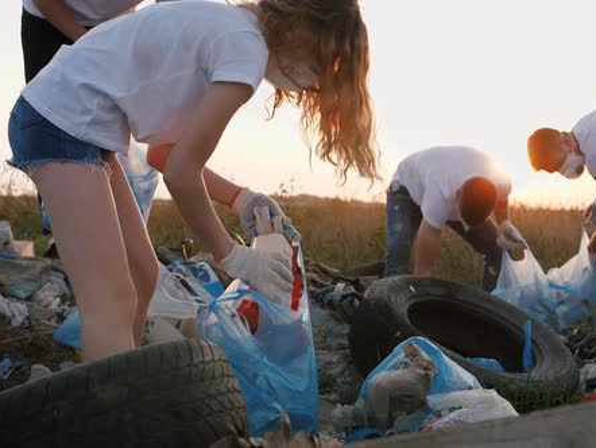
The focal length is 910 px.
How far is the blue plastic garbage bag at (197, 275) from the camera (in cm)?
424.4
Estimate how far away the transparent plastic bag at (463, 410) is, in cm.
301.2
